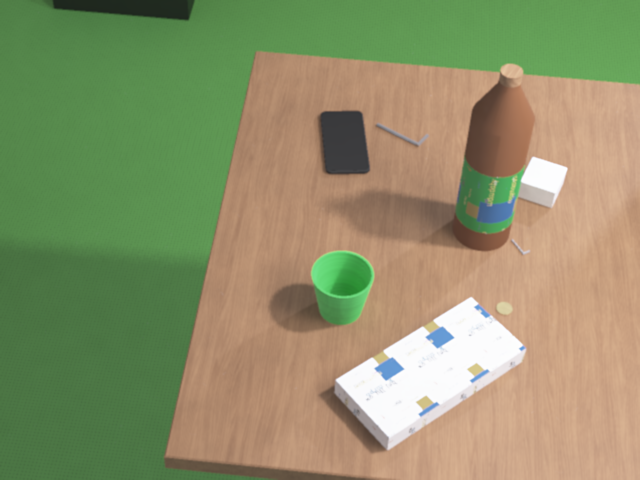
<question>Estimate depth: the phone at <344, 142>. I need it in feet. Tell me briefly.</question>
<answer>The range from the camera to the phone at <344, 142> is 6.1 ft.</answer>
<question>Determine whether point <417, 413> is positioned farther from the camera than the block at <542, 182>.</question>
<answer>Nope</answer>
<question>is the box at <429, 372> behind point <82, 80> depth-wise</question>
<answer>Nope</answer>
